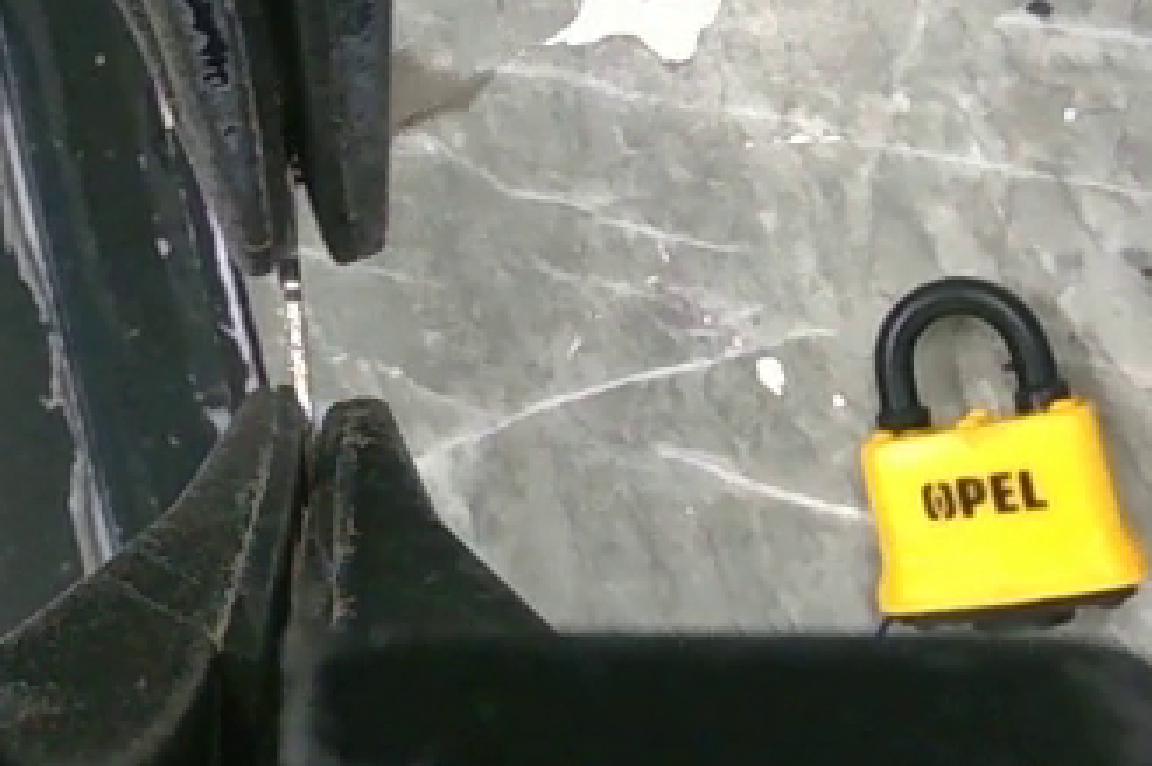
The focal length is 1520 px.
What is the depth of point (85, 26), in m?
0.419
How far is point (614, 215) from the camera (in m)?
0.348
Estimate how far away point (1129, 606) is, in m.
0.302
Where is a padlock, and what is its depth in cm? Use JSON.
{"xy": [1003, 529], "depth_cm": 28.5}
